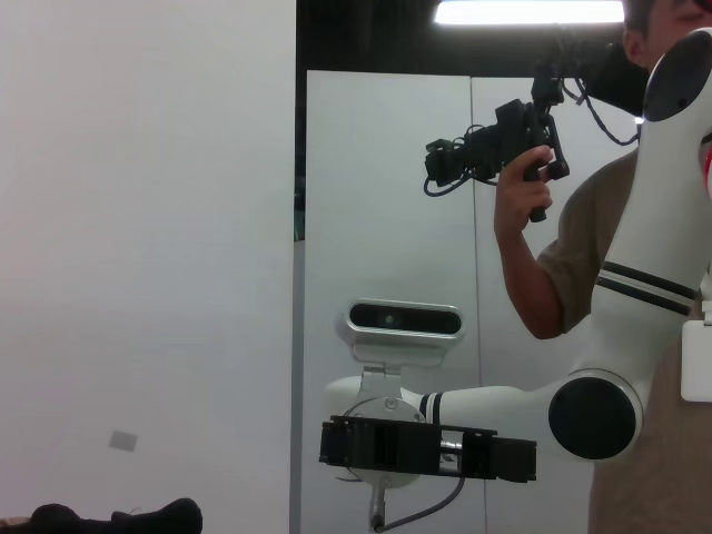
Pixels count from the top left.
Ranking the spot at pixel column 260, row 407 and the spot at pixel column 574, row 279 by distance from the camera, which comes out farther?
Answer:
spot at pixel column 574, row 279
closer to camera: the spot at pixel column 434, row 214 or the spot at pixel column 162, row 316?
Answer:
spot at pixel column 162, row 316
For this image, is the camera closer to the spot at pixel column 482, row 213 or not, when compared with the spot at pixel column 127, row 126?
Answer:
no
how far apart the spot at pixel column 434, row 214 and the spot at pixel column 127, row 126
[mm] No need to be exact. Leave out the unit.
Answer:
863
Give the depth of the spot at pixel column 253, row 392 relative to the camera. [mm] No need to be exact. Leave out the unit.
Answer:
844
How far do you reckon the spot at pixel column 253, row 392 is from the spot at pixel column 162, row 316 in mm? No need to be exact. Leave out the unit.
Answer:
146
